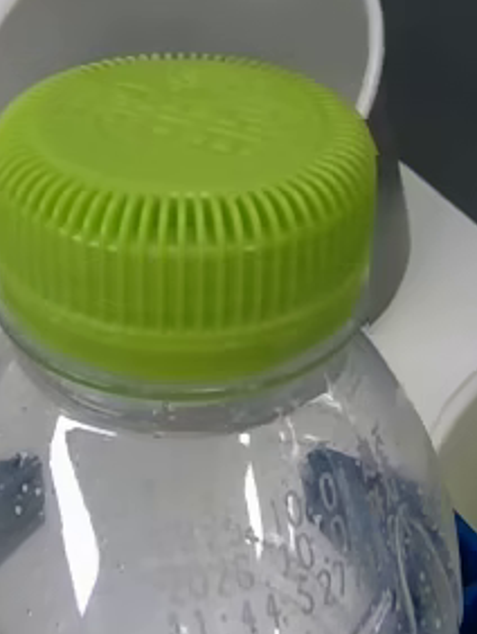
How far does the camera sit from the spot at pixel (x=410, y=221)? A rough figure will do. Spell it out. Five hundred seventy-one millimetres
camera-to-spot at pixel (x=466, y=61) minus camera-to-spot at pixel (x=318, y=23)? A rough figure will do. Spell it out. Nine hundred thirty-nine millimetres
closer to camera: the spot at pixel (x=232, y=39) or the spot at pixel (x=349, y=55)? The spot at pixel (x=349, y=55)
how far is it the spot at pixel (x=410, y=221) to the spot at pixel (x=466, y=61)
A rough figure will do. Spell it out. Nine hundred twenty-eight millimetres
